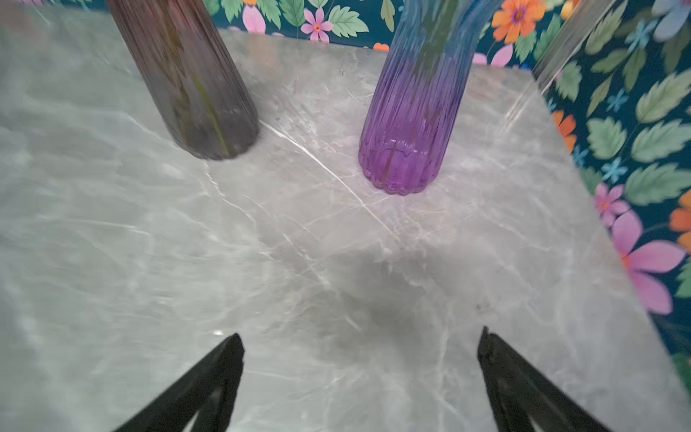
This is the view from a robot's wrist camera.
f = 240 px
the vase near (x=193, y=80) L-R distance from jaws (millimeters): 160 to the left
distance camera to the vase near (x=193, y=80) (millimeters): 233
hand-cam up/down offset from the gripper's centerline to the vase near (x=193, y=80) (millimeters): 89 up
